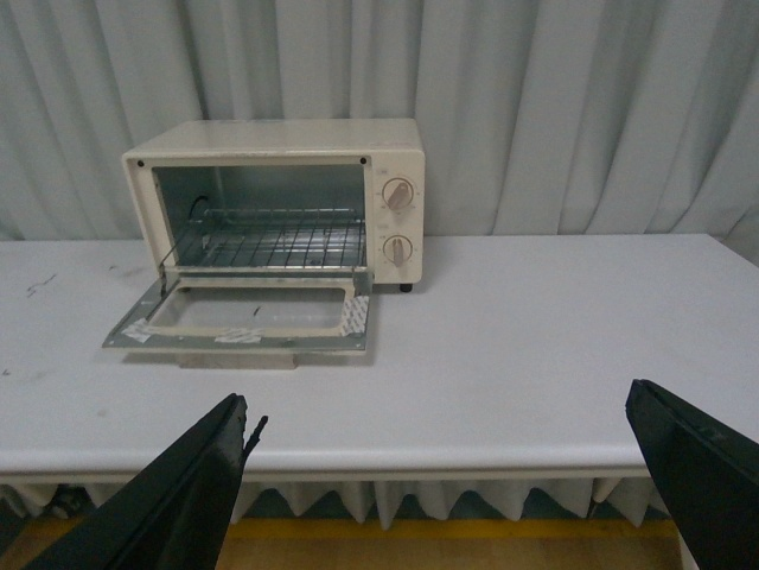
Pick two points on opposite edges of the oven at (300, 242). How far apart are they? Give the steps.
Physical size ≈ 35.1 cm
Opposite edges: (146, 242), (421, 242)
Size in the image = 421 − 146 = 275 px
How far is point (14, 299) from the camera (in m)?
0.669
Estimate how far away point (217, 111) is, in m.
0.718
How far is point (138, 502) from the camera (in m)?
0.069
